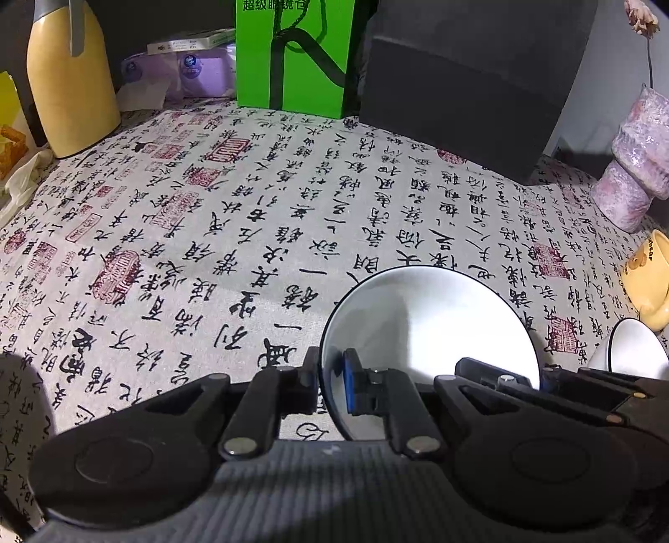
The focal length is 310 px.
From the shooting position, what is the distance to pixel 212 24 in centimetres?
45.3

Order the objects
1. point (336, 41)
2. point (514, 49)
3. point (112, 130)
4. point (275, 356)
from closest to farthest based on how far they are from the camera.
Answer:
1. point (275, 356)
2. point (514, 49)
3. point (336, 41)
4. point (112, 130)

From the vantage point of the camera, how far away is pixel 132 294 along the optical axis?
0.215 meters

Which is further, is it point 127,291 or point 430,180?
point 430,180

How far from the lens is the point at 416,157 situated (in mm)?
370

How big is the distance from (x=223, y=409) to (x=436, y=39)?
0.420 metres

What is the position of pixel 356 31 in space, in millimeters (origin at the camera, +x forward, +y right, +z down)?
(320, 33, -331)

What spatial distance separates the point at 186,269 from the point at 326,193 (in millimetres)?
155

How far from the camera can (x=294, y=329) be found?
211 millimetres

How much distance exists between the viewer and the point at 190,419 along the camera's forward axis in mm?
64

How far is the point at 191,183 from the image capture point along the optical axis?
11.91 inches

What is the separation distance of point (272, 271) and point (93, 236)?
0.198m

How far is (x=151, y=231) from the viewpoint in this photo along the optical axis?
258 millimetres

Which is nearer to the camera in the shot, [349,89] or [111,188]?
[111,188]

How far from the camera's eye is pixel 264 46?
35.2cm

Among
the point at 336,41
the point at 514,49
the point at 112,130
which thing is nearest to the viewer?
the point at 514,49

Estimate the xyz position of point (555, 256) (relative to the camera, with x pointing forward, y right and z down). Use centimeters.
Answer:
(28.6, 25.2, -2.4)

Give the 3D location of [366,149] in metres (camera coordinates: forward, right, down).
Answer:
(0.369, 0.042, -0.162)

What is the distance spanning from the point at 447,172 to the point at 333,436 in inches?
12.60

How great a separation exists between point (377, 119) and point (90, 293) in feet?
1.353

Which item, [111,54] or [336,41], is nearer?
[336,41]

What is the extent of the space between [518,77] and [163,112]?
1.742 ft

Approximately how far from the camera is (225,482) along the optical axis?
0.047 meters
